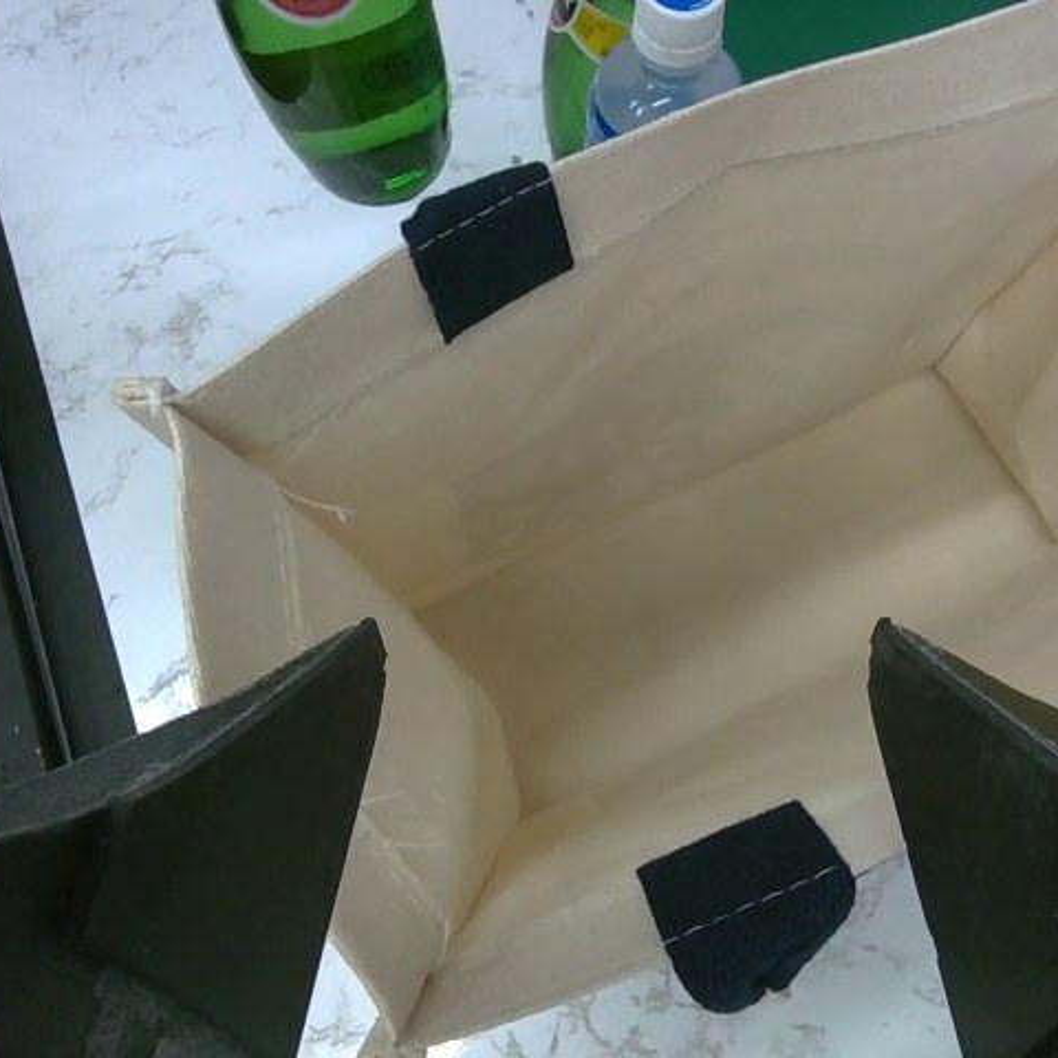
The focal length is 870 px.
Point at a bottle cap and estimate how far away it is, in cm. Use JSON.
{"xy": [675, 34], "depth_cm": 28.4}
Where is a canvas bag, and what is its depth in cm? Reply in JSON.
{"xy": [944, 331], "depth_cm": 41.2}
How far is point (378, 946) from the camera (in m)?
0.155
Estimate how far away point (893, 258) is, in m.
0.302
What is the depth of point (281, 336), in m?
0.179
